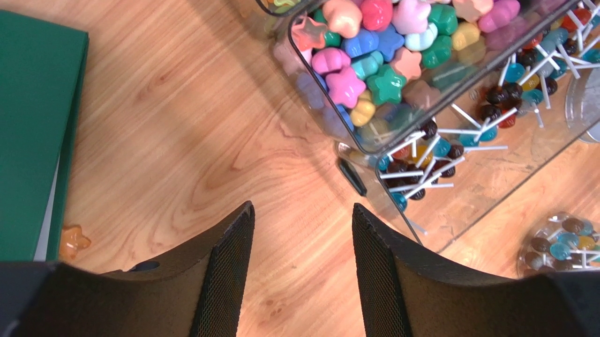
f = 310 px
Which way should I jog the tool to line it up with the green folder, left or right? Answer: left
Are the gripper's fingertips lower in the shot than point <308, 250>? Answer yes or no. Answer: no
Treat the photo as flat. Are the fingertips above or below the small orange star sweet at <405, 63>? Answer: below
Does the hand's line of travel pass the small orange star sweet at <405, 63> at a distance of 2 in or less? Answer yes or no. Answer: no
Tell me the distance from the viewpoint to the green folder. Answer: about 5.8 in
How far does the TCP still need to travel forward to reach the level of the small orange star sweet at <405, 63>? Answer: about 3.8 in
